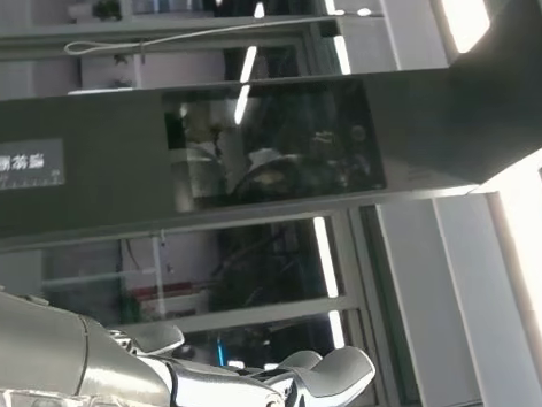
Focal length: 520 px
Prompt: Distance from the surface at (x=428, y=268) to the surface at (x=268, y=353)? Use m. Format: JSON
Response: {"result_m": 1.13}

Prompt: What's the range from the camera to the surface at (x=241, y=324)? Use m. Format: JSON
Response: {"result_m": 3.13}

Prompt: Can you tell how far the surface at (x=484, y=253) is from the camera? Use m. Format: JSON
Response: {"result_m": 2.98}

